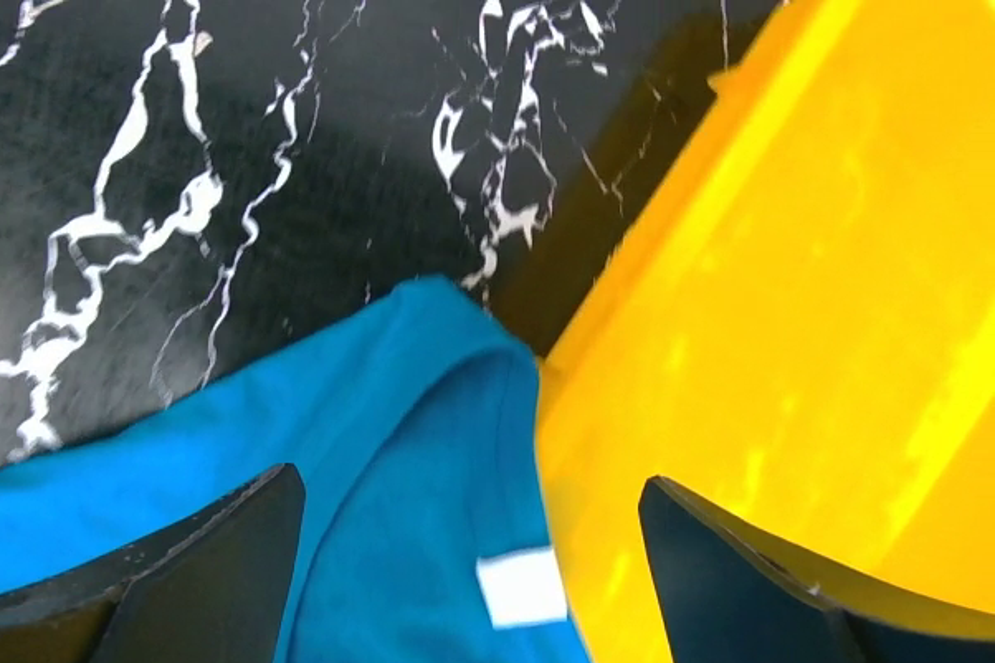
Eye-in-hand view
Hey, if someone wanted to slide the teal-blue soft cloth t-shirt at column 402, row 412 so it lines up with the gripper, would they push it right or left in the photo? right
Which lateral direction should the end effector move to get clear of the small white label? left
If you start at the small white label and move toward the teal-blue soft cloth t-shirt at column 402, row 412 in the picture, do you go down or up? up
